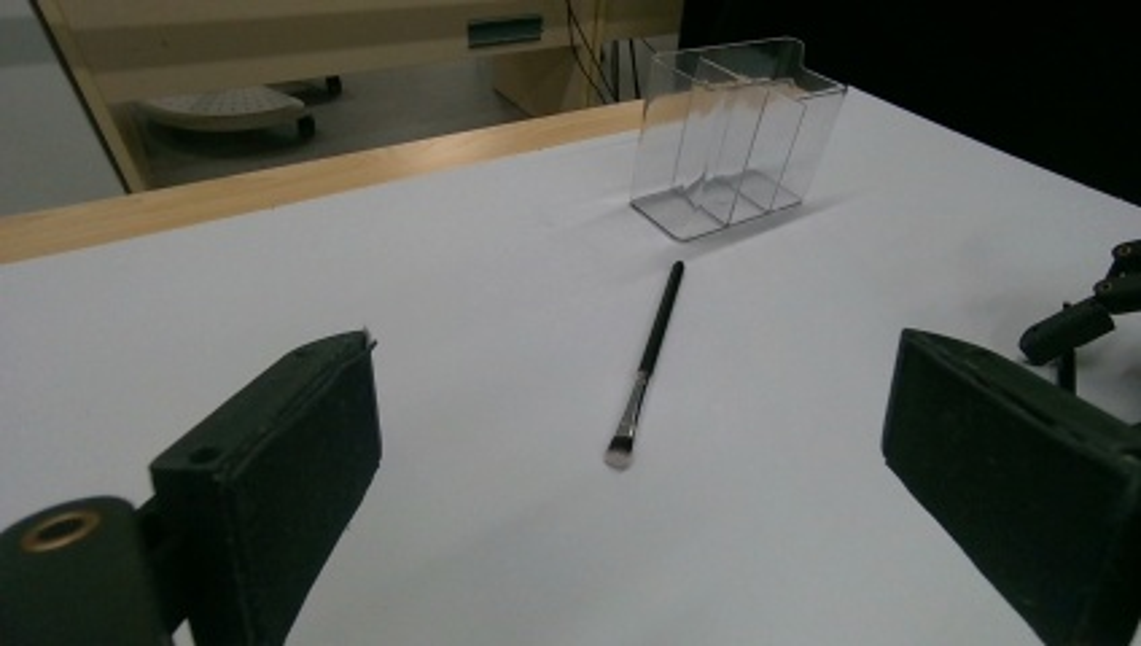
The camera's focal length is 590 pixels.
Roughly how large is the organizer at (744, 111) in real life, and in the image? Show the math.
True size ≈ 12.7 cm
Opposite edges: (725, 227), (754, 40)
Size in the image = √((754 − 725)² + (227 − 40)²) = 189 px
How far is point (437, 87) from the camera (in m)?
2.142
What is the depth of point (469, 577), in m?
0.208
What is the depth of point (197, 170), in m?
1.572
